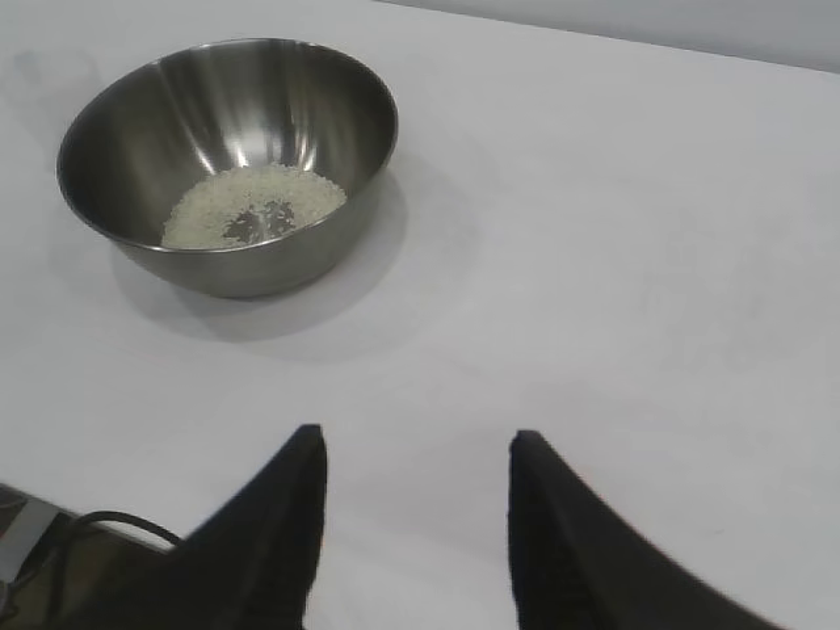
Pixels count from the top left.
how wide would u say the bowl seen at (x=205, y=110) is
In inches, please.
5.9 in
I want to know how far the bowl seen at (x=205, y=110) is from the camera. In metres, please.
0.375 m
